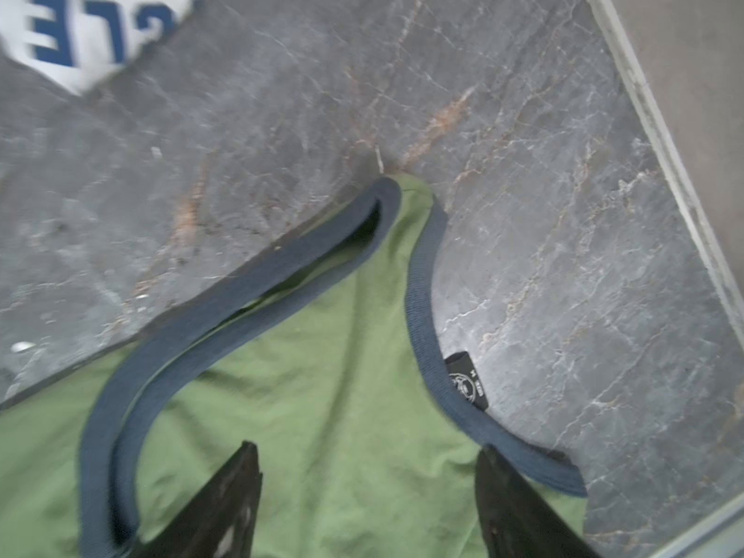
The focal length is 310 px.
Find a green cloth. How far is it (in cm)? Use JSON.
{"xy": [366, 460], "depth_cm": 20.9}
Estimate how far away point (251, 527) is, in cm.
8.5
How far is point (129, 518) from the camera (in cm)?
19.5
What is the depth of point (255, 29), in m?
0.175
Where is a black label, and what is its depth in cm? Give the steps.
Location: (461, 370)
Endpoints: (454, 354), (477, 408)
Apparent size = sqrt((477 - 454)^2 + (408 - 354)^2) = 59 px
Real size ≈ 3.9 cm
Depth = focal length * real size / apparent size = 310 * 3.9 / 59 = 20.5 cm
